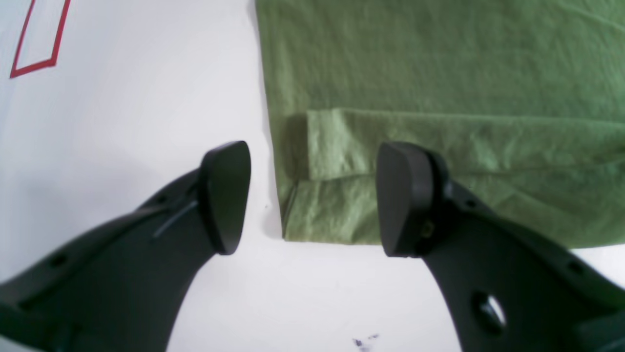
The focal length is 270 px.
The spot at pixel (619, 71) sits 0.181 metres from the camera.
The difference in camera distance, the spot at pixel (123, 32) minus the spot at pixel (524, 214), is 0.102 metres.
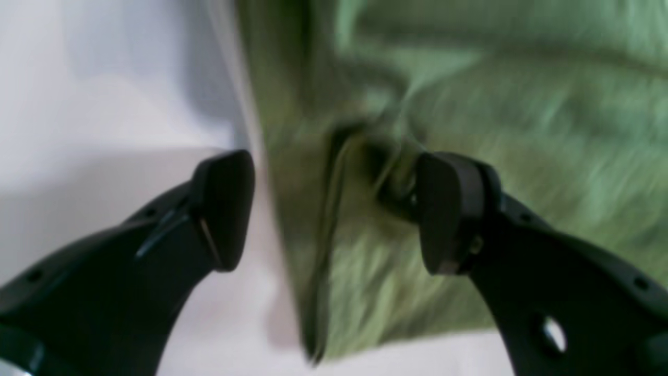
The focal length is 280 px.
The spot at pixel (301, 310) sits 0.143 metres from the camera.
The difference in camera distance, the spot at pixel (160, 105) minus the spot at pixel (185, 227), is 0.045 metres.
